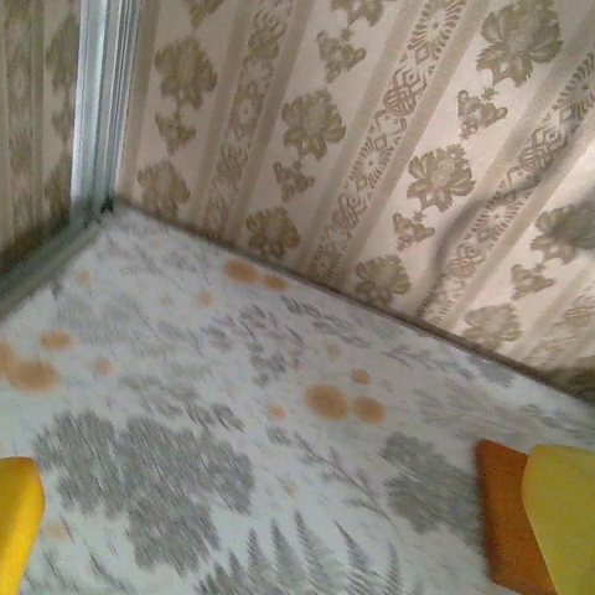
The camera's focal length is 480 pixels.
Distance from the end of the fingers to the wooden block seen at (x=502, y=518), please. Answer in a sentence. Measured at the fingertips, my distance to the wooden block seen at (x=502, y=518) is 36.2 cm.
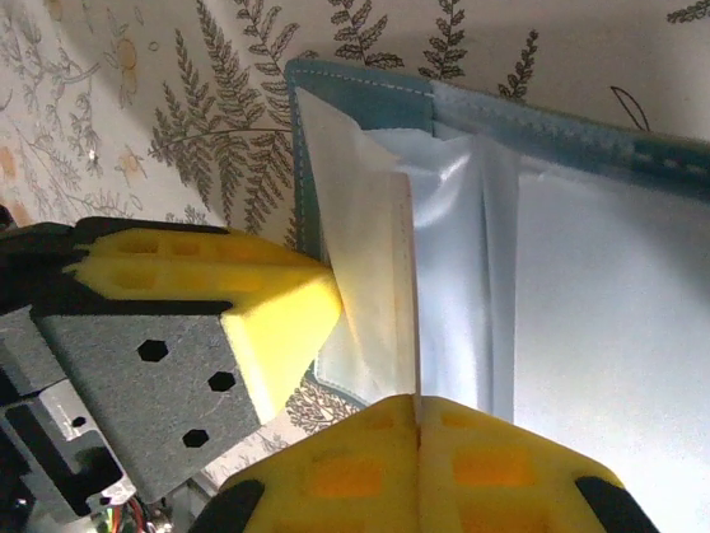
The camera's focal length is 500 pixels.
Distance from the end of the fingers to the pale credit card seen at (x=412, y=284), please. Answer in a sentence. Measured at the fingertips, my distance to the pale credit card seen at (x=412, y=284) is 3.1 cm.
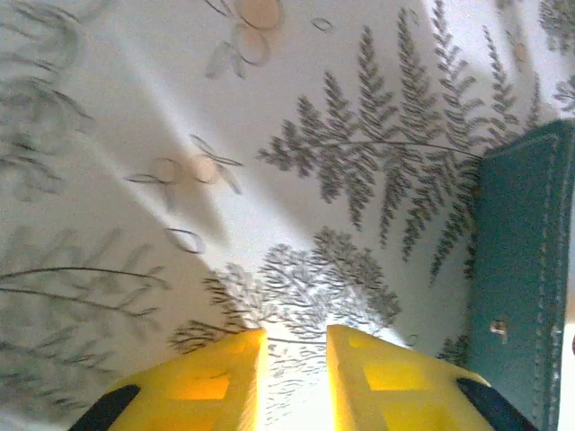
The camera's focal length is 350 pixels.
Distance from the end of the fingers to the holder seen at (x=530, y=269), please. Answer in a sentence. Measured at the fingertips, my distance to the holder seen at (x=530, y=269) is 7.2 cm.
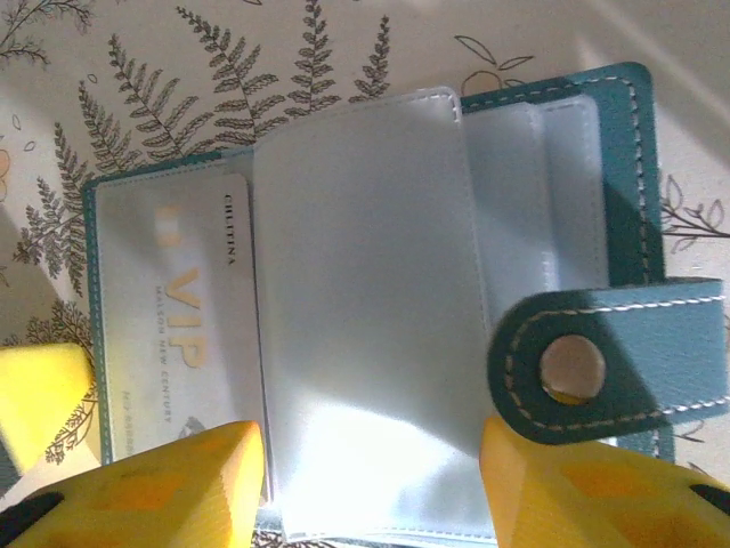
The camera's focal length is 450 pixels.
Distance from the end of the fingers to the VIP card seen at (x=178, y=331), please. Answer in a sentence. Measured at the fingertips, my distance to the VIP card seen at (x=178, y=331) is 6.5 cm.
